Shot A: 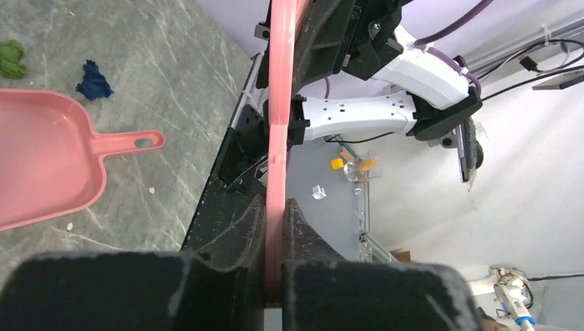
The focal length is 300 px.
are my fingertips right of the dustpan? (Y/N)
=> Y.
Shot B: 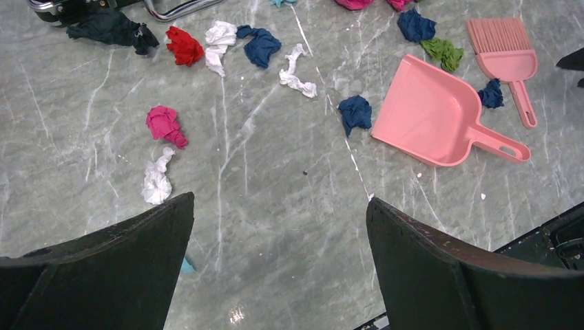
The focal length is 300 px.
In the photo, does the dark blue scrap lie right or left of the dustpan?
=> Left.
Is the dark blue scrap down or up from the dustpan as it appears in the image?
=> Up.
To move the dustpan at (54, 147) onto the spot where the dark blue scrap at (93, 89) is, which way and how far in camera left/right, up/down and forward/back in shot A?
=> Right: 2.1 cm, up: 7.6 cm, forward: 3.7 cm.
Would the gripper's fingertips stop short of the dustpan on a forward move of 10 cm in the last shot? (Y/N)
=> Y.
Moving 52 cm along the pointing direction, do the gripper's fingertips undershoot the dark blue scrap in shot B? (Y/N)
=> N.
